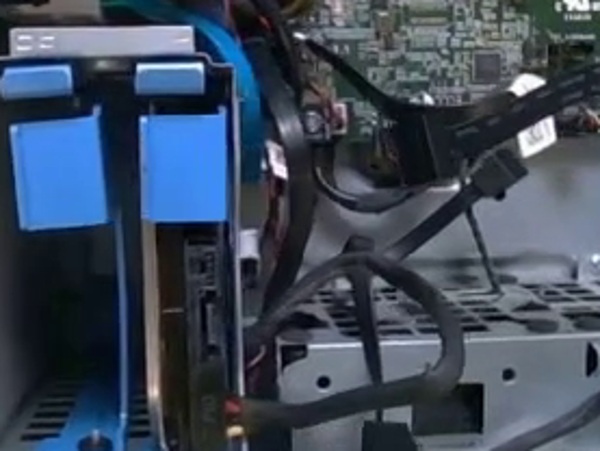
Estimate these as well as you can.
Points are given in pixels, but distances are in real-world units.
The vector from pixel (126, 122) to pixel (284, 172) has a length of 0.066m.
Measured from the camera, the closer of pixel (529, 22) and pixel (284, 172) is pixel (284, 172).
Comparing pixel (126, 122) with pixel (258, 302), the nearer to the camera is pixel (126, 122).
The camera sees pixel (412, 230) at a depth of 0.343m.
